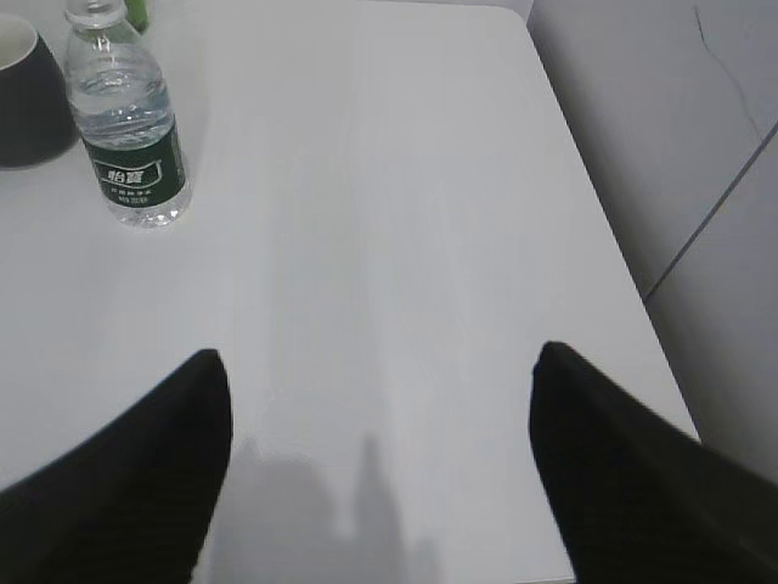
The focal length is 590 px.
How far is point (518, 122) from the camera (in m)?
0.533
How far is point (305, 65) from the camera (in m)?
0.568
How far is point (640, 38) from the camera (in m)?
0.479
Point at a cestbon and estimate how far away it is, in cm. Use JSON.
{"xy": [124, 117], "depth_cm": 34.6}
